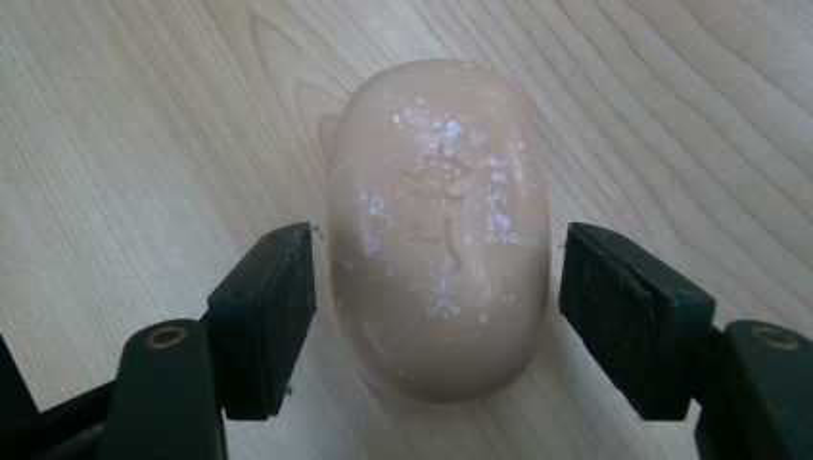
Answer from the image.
Can you estimate how long the soap is? Give it in inches. Round it. Answer: 3
Let's figure out how wide the soap is. Give it in inches. Round it. Answer: 2
depth from camera for the soap
Give it in inches. Round it. Answer: 3
